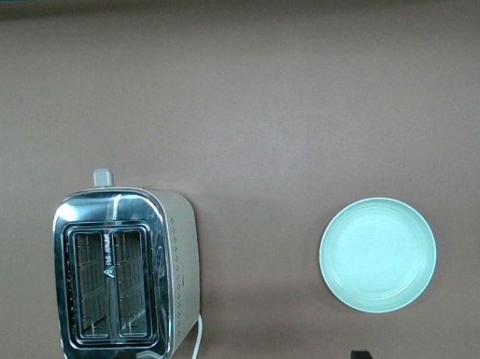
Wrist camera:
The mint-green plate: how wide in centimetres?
19.8
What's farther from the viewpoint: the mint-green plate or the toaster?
mint-green plate
